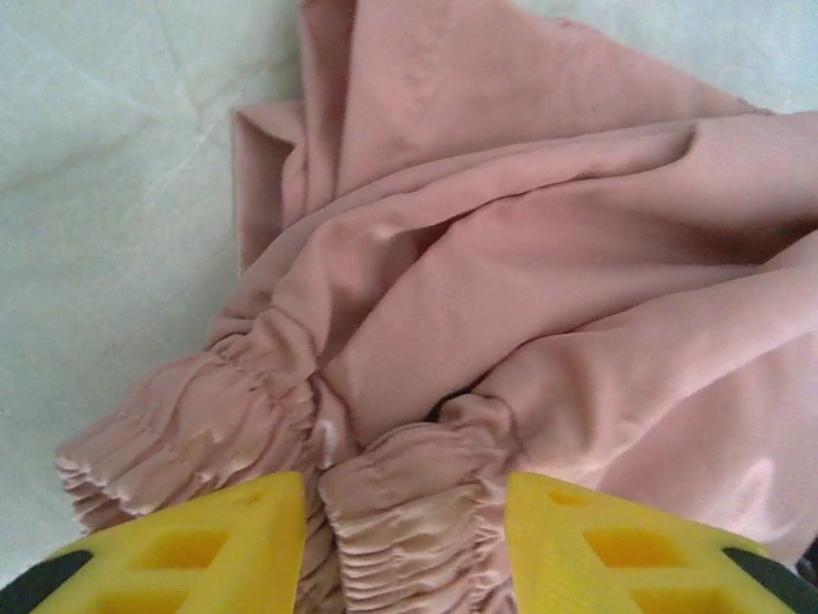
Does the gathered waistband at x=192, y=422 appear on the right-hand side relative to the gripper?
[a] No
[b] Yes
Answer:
a
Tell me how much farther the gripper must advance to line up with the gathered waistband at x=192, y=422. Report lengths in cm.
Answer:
0.8 cm
